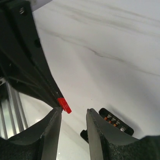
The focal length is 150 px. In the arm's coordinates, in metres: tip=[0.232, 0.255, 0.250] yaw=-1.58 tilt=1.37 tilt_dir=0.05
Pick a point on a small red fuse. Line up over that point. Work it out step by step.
Small red fuse: at (64, 105)
Where the gripper would land: (100, 146)
Gap right in the image: about -0.013 m
Gap up in the image: about 0.015 m
Image right, in the arm's axes = (cos(yaw), sin(yaw)) = (cos(-1.58), sin(-1.58)) = (-0.009, -1.000)
Image up, in the arm's axes = (-sin(yaw), cos(yaw)) = (1.000, -0.009)
Move = gap right * image right + gap up * image up = -0.013 * (-0.009, -1.000) + 0.015 * (1.000, -0.009) = (0.015, 0.013) m
Target = tip + move = (0.232, 0.255) + (0.015, 0.013) = (0.247, 0.268) m
Distance to move = sqrt(0.015^2 + 0.013^2) = 0.01985 m
Lined up before moving (within 0.02 m)? 0.01985 < 0.02, so yes
